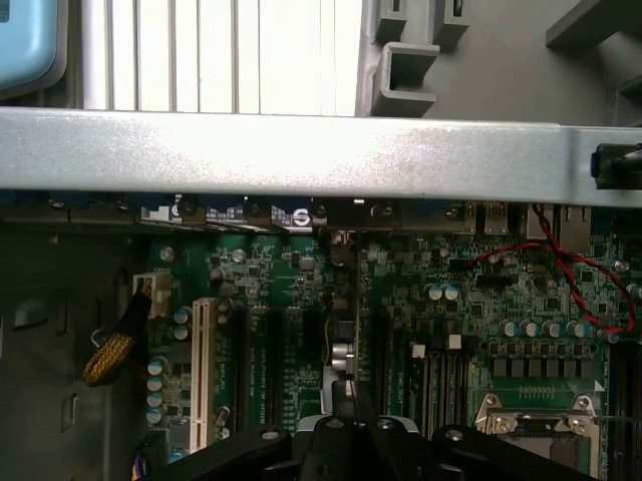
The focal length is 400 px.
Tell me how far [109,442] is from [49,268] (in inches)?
4.12

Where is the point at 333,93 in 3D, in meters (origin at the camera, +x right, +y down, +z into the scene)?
(0.008, -0.095, 0.246)

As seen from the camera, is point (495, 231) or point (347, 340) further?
point (495, 231)

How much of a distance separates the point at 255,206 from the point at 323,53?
0.17m

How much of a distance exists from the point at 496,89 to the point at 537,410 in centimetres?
19.7

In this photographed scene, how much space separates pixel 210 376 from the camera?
0.22m

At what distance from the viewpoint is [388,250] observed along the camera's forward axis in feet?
0.76

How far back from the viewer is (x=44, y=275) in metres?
0.15

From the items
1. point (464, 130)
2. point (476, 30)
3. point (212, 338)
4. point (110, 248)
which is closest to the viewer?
point (464, 130)

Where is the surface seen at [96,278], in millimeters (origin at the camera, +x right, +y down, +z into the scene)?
(-107, 16, 189)

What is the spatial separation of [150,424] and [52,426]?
76 millimetres

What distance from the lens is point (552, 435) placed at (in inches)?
9.14

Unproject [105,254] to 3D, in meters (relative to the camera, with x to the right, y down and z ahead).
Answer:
(-0.107, 0.004, 0.195)

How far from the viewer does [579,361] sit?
23.2 centimetres

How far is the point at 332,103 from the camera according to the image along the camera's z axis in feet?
0.81

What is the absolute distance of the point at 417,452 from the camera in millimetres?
92

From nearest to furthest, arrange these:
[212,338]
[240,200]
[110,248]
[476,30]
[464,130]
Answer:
[464,130] → [240,200] → [110,248] → [212,338] → [476,30]

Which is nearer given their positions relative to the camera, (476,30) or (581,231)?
(581,231)

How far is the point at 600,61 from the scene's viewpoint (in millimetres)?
247

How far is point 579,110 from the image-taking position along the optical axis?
24.6 centimetres

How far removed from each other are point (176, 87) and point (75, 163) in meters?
0.19

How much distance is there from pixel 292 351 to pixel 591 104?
0.24m
